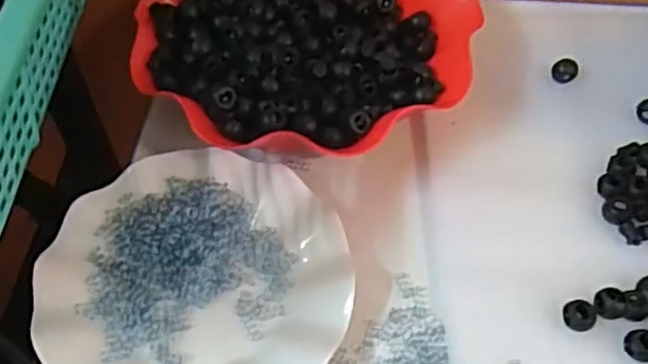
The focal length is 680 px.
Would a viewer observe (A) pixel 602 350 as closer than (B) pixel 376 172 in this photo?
Yes

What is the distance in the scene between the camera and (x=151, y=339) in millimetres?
389

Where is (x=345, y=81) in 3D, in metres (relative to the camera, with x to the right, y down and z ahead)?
(0.013, -0.065, 0.447)

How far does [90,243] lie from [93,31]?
270 millimetres

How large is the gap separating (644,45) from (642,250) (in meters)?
0.182

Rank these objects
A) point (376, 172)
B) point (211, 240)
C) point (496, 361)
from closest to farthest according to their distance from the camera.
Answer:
point (496, 361) → point (211, 240) → point (376, 172)

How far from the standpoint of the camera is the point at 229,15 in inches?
18.45

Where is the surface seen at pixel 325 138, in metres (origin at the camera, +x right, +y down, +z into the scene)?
(0.001, -0.027, 0.424)

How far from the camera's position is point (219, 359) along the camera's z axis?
38.3 cm

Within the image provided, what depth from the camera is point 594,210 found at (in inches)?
17.25

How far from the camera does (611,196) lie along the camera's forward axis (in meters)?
0.442

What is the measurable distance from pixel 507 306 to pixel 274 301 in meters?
0.136

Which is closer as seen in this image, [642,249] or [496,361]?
[496,361]

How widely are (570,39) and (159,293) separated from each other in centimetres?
35.5

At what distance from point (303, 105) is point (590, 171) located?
19.3 cm

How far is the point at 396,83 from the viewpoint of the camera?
454 millimetres

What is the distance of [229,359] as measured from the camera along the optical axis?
38.3cm

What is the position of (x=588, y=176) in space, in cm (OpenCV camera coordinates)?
(17.2, -0.3, 45.3)

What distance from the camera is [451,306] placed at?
1.333ft

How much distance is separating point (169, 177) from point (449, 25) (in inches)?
8.71

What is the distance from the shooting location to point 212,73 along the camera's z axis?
0.436m

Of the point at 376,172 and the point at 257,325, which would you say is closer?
the point at 257,325

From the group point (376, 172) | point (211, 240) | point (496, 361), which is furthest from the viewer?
point (376, 172)
